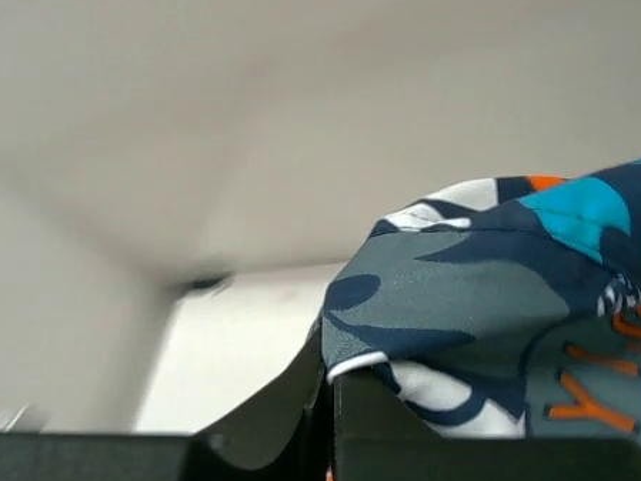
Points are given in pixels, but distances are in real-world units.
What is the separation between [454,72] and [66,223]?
2.388ft

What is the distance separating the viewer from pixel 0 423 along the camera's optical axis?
0.847 meters

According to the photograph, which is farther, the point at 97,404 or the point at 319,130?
the point at 97,404

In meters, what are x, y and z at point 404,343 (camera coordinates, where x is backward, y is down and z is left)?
(-0.113, 0.021, -0.017)

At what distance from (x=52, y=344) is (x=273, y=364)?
1.200 feet

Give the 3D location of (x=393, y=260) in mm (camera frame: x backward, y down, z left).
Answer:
(-137, 5, -18)

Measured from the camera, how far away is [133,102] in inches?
24.94

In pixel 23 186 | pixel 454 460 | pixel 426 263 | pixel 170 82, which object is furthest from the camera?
pixel 23 186

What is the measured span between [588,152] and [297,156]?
31.1 centimetres

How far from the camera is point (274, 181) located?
71.0 centimetres

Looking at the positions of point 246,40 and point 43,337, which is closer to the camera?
point 246,40

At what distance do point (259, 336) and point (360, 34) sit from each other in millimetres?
555

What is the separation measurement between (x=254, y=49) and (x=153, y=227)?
48.3cm

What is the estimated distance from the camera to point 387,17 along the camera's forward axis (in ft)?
1.474

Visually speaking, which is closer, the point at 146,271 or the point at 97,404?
the point at 97,404

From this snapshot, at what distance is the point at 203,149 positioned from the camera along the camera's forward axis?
26.89 inches

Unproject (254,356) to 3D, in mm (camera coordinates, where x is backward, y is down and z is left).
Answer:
(-883, 183, 102)

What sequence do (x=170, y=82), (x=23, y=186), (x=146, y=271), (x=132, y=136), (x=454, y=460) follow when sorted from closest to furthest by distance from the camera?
(x=454, y=460) < (x=170, y=82) < (x=132, y=136) < (x=23, y=186) < (x=146, y=271)

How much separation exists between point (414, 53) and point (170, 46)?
0.230 metres

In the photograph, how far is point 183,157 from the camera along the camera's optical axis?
2.331 feet

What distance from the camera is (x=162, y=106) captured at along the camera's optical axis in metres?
0.628

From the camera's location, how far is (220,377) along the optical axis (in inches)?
35.58

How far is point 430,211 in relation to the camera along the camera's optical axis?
0.152m
